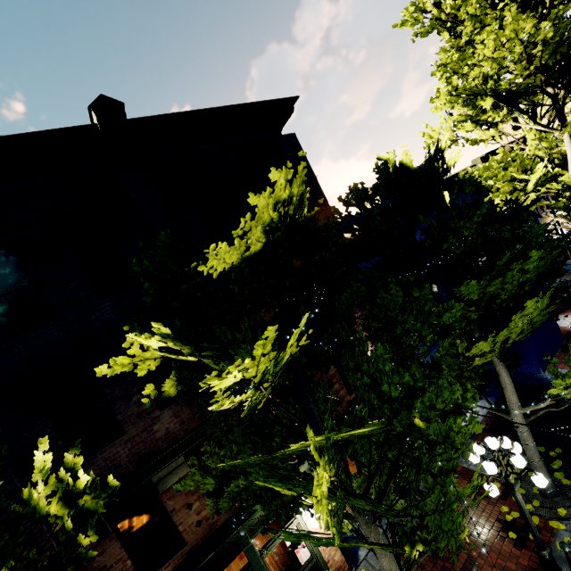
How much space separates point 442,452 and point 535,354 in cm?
600

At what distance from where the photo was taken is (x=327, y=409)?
6.88 meters

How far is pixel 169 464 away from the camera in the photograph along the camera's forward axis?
6.68 m

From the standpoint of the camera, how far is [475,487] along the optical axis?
17.0 feet

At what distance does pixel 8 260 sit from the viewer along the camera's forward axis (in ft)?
20.3

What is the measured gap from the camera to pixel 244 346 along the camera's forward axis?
15.3 feet

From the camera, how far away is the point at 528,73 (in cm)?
1095

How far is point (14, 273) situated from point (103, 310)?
6.21ft

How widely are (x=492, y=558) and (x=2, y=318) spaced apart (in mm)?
12953

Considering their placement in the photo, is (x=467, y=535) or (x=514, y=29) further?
(x=514, y=29)

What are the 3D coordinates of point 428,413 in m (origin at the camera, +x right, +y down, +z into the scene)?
(1.93, 1.72, 3.84)

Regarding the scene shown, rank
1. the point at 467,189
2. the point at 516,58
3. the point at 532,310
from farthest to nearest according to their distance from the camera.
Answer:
the point at 516,58, the point at 532,310, the point at 467,189

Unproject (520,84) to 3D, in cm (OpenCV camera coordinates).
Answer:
(852, -729, 1035)

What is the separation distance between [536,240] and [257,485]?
771cm

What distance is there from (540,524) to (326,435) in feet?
29.4

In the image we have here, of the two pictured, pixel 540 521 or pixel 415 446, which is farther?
pixel 540 521

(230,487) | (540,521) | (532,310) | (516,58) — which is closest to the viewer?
(230,487)

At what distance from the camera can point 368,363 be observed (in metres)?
4.78

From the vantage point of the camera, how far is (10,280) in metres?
6.14

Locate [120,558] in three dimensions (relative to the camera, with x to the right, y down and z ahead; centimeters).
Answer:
(-352, 584, 611)

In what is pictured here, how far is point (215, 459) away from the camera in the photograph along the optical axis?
542 cm

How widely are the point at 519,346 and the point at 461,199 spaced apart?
11340 millimetres

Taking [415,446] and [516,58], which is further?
[516,58]
